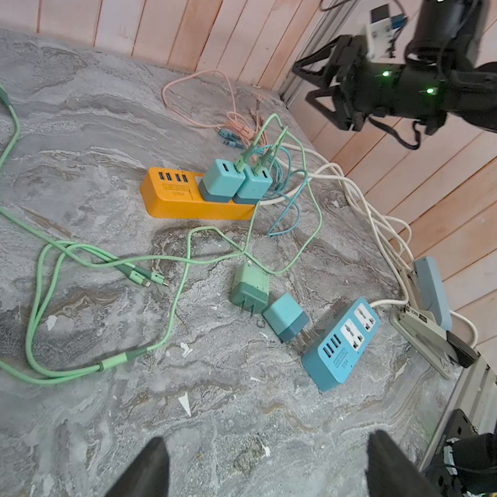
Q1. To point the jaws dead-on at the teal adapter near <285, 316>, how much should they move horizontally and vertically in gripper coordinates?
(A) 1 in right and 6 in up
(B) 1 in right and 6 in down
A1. B

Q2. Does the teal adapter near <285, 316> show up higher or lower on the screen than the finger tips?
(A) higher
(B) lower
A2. A

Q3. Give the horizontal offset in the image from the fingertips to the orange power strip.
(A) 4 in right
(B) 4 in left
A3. B

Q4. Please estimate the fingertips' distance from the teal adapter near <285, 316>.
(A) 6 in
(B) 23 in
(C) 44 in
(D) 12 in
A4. D

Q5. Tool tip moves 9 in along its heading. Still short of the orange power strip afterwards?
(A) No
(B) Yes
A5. B

